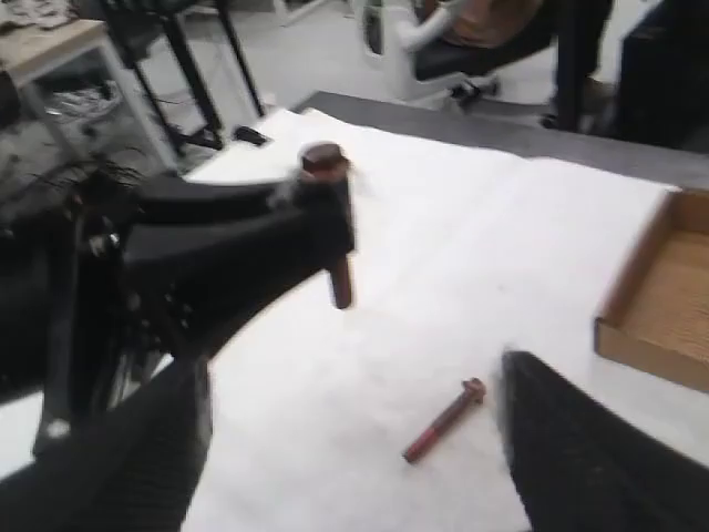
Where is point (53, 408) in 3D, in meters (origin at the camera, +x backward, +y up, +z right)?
(-0.147, -0.044, -0.080)

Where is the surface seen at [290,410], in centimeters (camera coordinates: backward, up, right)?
(-42.5, -13.1, -5.1)

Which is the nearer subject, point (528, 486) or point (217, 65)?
point (528, 486)

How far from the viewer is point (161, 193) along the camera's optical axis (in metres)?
0.205

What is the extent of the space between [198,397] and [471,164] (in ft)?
1.737

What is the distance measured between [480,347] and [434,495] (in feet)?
0.386

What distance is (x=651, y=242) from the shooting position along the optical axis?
42.1 cm

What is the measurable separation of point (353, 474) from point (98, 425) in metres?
0.317

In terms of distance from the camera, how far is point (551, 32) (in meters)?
1.496

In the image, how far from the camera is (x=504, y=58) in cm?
153.6

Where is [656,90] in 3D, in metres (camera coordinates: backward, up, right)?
(-1.485, 0.409, 0.812)

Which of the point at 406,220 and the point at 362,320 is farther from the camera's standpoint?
the point at 406,220

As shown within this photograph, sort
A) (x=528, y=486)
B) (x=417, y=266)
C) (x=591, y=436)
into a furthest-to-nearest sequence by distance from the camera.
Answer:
(x=417, y=266), (x=528, y=486), (x=591, y=436)

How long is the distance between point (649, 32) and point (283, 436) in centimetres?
148.1

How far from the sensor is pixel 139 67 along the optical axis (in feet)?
7.483

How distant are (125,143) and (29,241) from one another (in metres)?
2.669

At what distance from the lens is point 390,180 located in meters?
0.621

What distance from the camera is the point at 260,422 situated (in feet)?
1.391

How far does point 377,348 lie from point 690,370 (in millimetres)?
218

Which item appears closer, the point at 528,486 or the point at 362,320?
the point at 528,486

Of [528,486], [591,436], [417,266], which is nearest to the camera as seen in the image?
[591,436]

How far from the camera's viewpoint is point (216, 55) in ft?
10.333

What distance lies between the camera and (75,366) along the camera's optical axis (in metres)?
0.155
